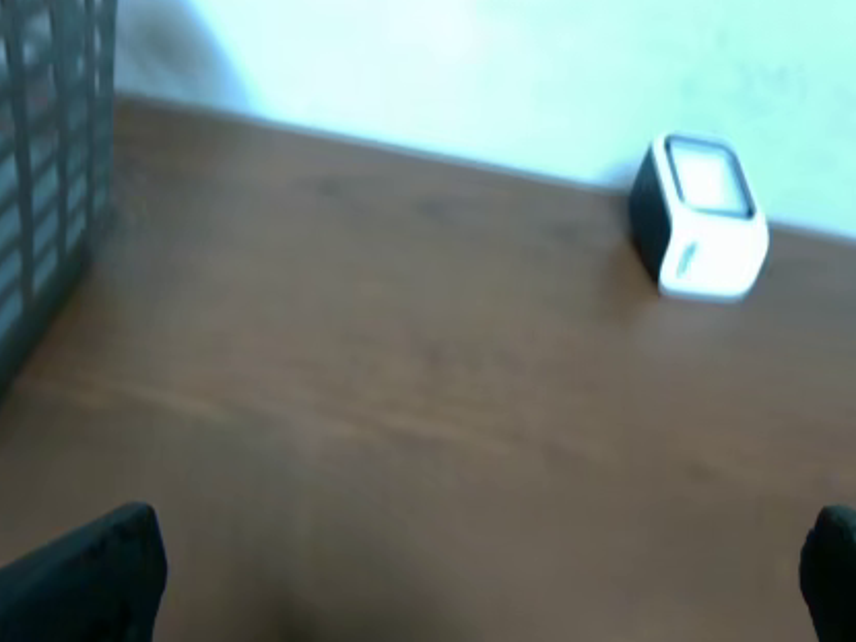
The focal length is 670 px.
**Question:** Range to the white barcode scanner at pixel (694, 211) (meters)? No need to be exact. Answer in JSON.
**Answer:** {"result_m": 0.52}

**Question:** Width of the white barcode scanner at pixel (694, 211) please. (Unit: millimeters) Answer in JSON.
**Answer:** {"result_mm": 112}

